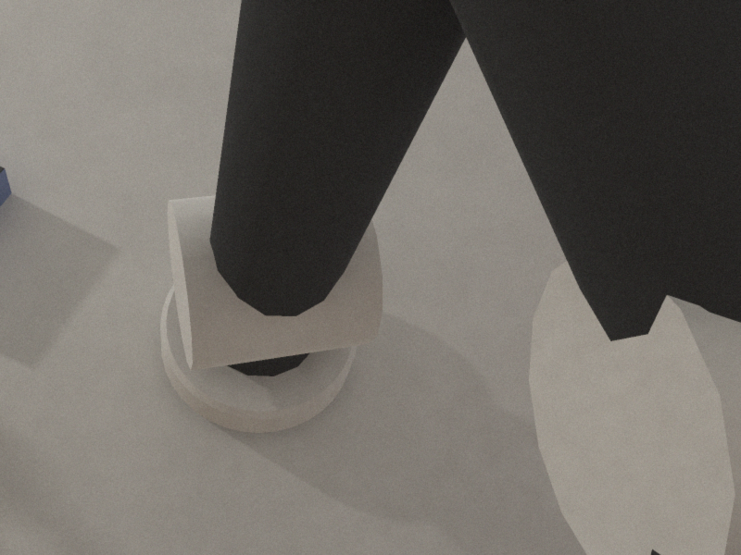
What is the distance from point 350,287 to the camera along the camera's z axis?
527 millimetres

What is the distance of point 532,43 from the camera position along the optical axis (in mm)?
207

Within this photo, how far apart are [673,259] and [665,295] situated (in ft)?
0.04

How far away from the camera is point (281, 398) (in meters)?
0.60

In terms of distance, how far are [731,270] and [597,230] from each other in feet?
0.11

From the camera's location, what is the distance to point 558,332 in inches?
11.29

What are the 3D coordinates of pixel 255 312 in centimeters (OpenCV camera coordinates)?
(-6.7, 2.0, 51.4)

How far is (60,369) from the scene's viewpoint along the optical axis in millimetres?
619

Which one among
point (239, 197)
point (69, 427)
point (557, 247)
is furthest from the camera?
point (557, 247)

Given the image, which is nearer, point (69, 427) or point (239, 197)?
point (239, 197)

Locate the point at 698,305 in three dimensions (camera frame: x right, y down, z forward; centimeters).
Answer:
(8.3, 0.7, 22.5)

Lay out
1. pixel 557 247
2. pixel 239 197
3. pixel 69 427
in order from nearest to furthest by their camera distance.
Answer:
pixel 239 197
pixel 69 427
pixel 557 247

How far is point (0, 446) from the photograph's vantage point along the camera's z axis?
58.6cm

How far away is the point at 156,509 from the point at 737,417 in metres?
0.45

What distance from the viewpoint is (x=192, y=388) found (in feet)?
1.95

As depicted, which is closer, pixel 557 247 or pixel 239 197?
pixel 239 197

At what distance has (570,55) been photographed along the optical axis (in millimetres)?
204

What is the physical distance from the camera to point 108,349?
63.3 centimetres

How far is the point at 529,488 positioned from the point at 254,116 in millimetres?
397

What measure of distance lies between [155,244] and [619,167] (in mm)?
517

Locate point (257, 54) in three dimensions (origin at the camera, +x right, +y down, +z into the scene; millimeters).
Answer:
(-40, -79, 313)

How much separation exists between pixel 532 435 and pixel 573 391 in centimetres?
39.1
